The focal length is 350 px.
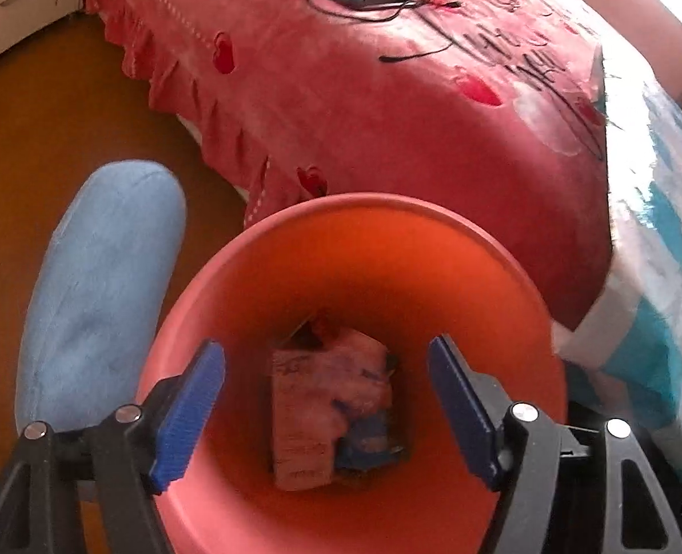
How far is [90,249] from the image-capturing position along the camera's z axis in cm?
16.6

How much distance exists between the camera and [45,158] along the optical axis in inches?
25.07

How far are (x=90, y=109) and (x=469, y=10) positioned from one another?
963mm

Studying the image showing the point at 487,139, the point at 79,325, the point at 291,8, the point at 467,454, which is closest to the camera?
the point at 467,454

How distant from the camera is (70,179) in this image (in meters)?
0.641

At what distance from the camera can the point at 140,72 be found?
1.743 feet

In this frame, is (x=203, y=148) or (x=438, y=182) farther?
(x=203, y=148)

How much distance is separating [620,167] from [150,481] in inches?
10.32

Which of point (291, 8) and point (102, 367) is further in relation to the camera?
point (291, 8)

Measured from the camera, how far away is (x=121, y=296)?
0.603ft

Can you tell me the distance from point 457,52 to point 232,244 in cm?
32.1

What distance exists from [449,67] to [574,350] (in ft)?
0.903

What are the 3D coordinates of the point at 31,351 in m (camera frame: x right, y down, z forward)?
(-0.163, 0.044, 0.129)

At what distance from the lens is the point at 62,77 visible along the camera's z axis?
0.725m

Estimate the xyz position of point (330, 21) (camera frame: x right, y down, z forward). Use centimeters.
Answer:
(-0.8, -25.8, 28.7)

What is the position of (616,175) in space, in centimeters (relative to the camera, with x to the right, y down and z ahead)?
(16.5, -5.6, 15.4)

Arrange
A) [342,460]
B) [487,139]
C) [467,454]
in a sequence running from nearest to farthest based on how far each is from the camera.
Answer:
[467,454]
[342,460]
[487,139]

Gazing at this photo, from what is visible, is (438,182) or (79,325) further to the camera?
(438,182)

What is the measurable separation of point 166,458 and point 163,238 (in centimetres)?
19.1

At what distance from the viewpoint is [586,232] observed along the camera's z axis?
0.241 m

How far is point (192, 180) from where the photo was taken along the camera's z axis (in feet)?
2.279

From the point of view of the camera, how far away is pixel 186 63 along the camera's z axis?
16.65 inches

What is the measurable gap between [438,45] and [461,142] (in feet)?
0.447
